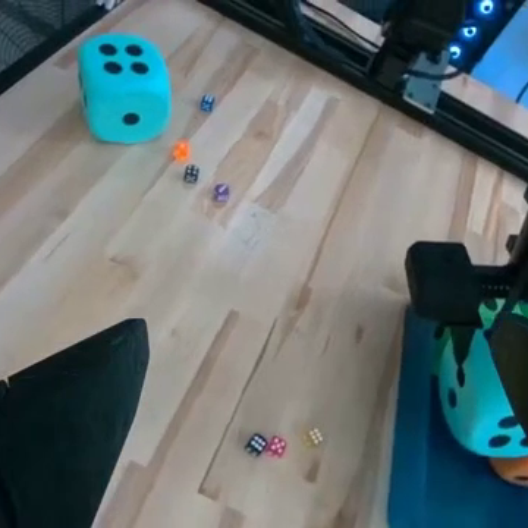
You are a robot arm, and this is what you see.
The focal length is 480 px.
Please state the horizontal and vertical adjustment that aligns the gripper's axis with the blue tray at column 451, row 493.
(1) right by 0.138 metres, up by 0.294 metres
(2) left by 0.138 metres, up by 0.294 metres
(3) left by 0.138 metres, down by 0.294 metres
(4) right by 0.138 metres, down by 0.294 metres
4
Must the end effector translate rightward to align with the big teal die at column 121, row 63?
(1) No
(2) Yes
1
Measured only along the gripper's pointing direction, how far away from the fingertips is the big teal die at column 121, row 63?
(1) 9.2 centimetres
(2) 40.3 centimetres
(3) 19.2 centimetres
2
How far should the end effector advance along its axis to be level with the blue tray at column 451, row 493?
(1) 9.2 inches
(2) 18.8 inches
1
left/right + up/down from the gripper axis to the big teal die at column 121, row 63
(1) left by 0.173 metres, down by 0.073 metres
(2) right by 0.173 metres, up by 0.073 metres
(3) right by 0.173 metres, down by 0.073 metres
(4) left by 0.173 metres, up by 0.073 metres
4
